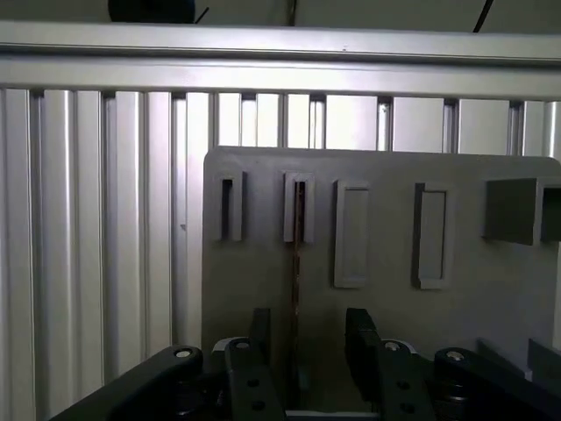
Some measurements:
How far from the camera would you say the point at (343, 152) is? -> 19.1 centimetres
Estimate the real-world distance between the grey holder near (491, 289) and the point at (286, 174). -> 13.8 centimetres
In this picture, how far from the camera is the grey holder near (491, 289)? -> 19.9 centimetres
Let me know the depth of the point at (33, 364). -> 19.9 centimetres
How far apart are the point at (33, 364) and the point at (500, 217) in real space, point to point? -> 27.5 centimetres
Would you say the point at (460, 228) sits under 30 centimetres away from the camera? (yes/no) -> Yes
